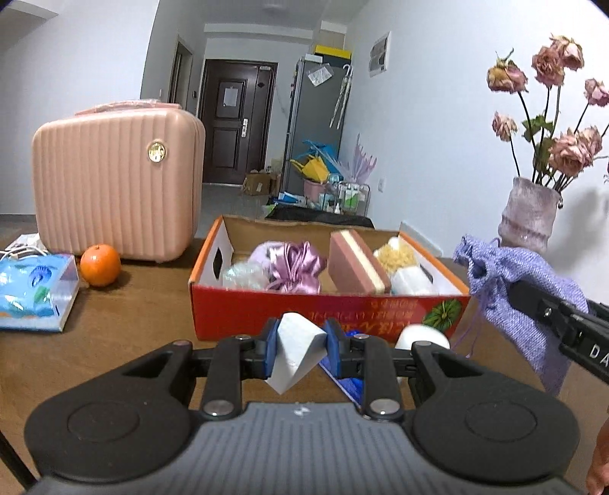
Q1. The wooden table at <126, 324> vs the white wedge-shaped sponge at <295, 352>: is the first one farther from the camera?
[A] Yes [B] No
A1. [A] Yes

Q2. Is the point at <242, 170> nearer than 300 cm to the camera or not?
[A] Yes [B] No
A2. [B] No

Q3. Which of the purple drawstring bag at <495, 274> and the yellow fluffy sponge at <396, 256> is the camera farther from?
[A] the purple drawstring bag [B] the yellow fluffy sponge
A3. [B] the yellow fluffy sponge

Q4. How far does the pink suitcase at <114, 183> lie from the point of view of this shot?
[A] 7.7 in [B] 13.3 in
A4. [B] 13.3 in

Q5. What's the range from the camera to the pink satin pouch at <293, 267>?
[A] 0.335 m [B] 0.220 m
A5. [A] 0.335 m

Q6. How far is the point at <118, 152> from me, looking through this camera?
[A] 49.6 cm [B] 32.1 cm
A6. [B] 32.1 cm

